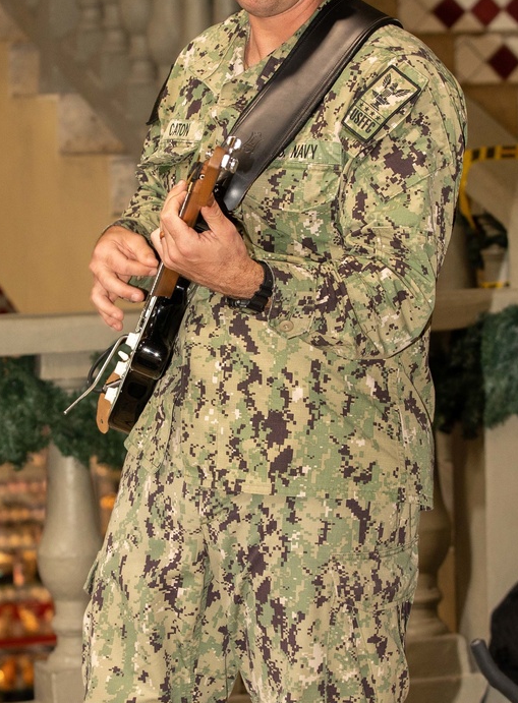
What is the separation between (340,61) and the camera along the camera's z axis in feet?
8.12

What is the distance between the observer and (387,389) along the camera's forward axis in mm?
2540

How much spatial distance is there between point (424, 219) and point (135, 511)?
57 cm

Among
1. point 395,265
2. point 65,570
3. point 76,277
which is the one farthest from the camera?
point 76,277

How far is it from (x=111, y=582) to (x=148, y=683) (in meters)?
0.15

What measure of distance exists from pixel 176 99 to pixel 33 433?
1.93m

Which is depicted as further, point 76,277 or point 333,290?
point 76,277

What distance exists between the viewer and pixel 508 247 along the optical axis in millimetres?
4889

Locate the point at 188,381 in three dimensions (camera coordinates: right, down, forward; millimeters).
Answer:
(-96, 40, 2554)

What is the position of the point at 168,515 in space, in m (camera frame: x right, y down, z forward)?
(-0.12, 0.22, 2.53)

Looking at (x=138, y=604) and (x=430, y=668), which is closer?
(x=138, y=604)

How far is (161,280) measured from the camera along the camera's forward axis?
249 cm

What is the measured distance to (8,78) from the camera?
268 inches

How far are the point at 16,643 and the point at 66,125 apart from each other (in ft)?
11.6

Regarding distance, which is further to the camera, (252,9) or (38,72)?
(38,72)

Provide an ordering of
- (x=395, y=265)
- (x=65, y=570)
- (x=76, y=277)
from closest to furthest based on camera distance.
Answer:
(x=395, y=265)
(x=65, y=570)
(x=76, y=277)

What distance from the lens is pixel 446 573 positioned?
17.4ft

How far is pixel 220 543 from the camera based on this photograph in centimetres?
252

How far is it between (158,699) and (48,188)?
4327 mm

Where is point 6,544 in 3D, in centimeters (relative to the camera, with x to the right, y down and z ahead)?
(-126, 97, 933)

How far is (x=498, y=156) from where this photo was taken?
4.97m

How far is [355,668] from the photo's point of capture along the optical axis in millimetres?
2509

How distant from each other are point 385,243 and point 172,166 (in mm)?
441
